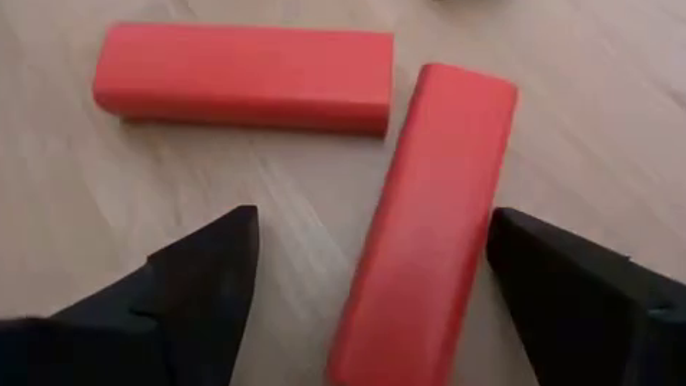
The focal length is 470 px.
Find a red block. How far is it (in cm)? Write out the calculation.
Position in the image: (394, 342)
Opposite edges: (373, 221), (479, 250)
Size in pixels = √((479 - 373)² + (250 - 221)²) = 110 px
Physical size ≈ 2.3 cm
Depth = focal length × physical size / size in pixels = 470 × 2.3 / 110 = 9.8 cm
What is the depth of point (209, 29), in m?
0.12
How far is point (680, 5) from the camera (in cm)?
13.1
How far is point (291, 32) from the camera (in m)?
0.12
